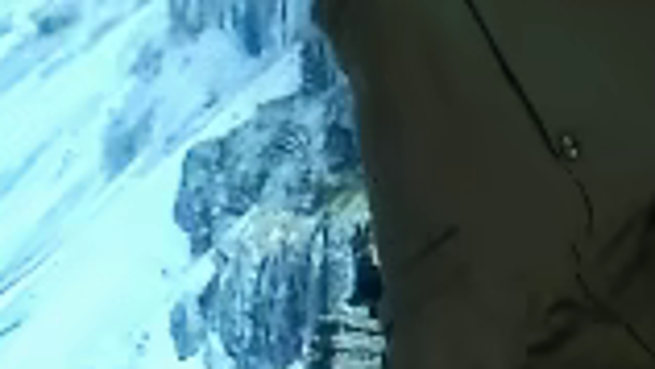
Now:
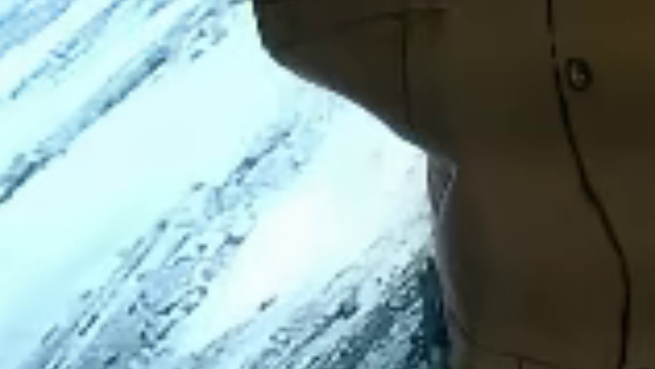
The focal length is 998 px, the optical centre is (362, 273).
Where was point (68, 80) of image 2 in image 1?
out of view
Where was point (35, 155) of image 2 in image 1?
out of view
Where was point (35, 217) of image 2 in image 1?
out of view
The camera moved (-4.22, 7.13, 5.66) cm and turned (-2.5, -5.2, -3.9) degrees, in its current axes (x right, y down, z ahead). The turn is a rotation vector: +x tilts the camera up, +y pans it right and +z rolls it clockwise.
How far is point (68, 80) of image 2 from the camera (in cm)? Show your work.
Same point in image 1: out of view, so can't triangulate
Depth ≈ 25.1 cm
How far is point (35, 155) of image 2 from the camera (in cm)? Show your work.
Same point in image 1: out of view, so can't triangulate
Depth ≈ 24.9 cm
